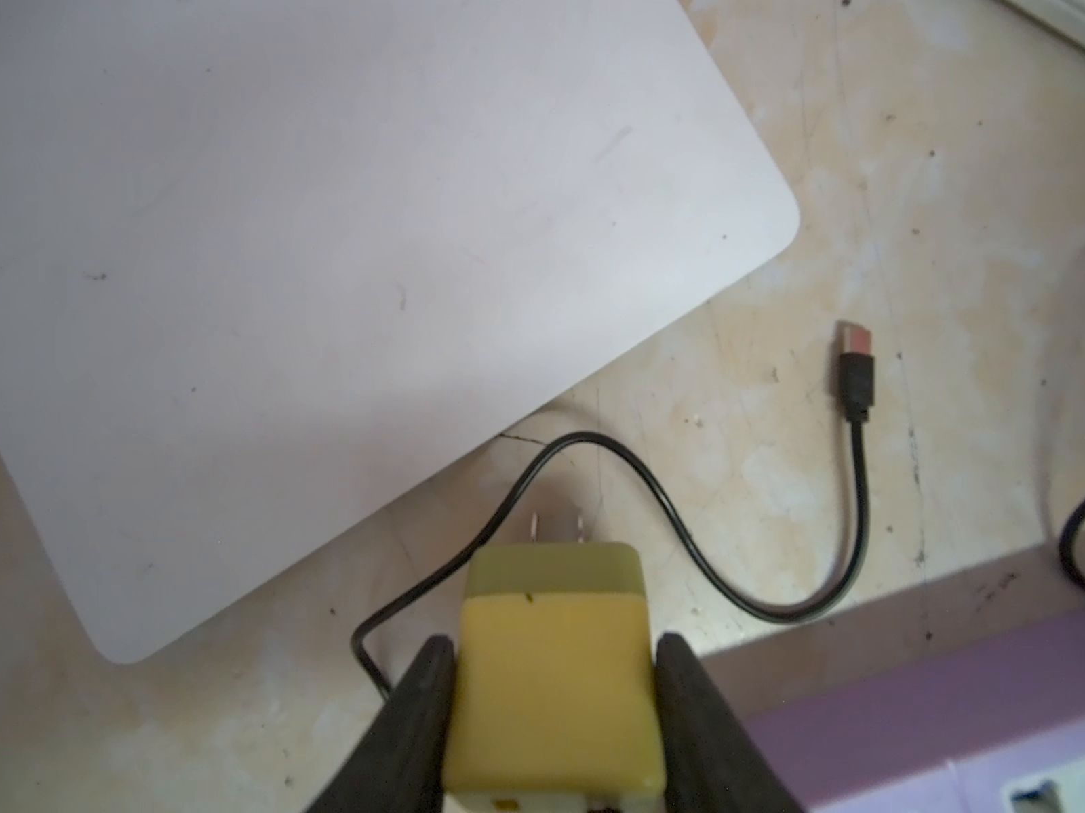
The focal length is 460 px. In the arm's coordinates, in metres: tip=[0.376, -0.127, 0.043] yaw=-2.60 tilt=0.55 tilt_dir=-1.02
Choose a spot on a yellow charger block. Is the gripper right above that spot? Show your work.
Yellow charger block: pixel (555, 735)
Where the gripper would land: (549, 660)
Error right in the picture ≈ 0.001 m
Error up in the picture ≈ -0.005 m
Picture right, in the arm's axes = (cos(yaw), sin(yaw)) = (cos(-2.60), sin(-2.60)) = (-0.857, -0.516)
Picture up, in the arm's axes = (-sin(yaw), cos(yaw)) = (0.516, -0.857)
Move = error right · picture right + error up · picture up = 0.001 · (-0.857, -0.516) + (-0.005) · (0.516, -0.857) = (-0.003, 0.004) m
New position = tip + move = (0.376, -0.127) + (-0.003, 0.004) = (0.373, -0.123) m
Distance to move = √((-0.003)² + 0.004²) = 0.005 m
Lined up (within 0.02 m)? 0.005 < 0.02, so yes
